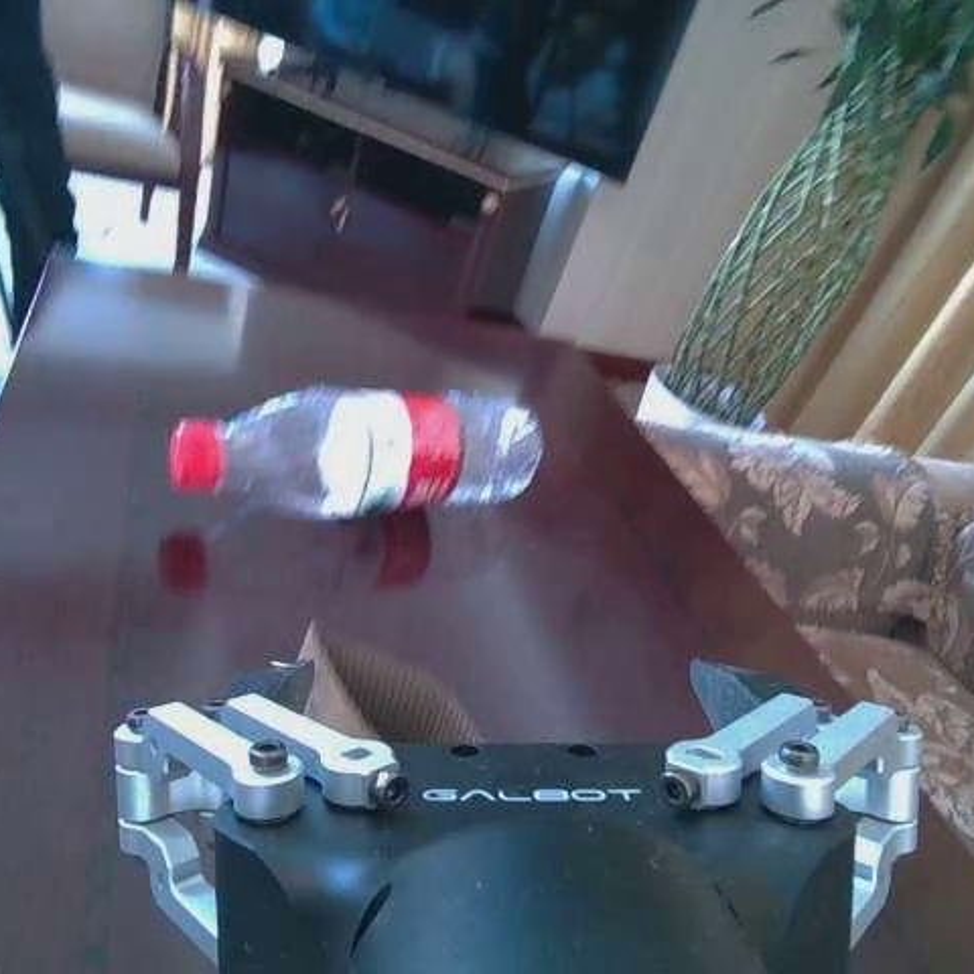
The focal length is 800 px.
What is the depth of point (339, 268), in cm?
238.4
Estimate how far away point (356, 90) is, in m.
2.22
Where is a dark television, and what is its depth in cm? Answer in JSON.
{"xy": [563, 76], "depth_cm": 214.7}
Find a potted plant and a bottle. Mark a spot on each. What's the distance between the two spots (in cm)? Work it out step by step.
Potted plant: at (792, 262), depth: about 184.4 cm
Bottle: at (323, 451), depth: about 39.4 cm
Offset across the image: about 98.1 cm
Depth offset = 184.4 - 39.4 = 145.0 cm
Straight-line distance = sqrt(offset across the image^2 + depth offset^2) = sqrt(98.1^2 + 145.0^2) = 175.1 cm
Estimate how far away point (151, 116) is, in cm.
216.5
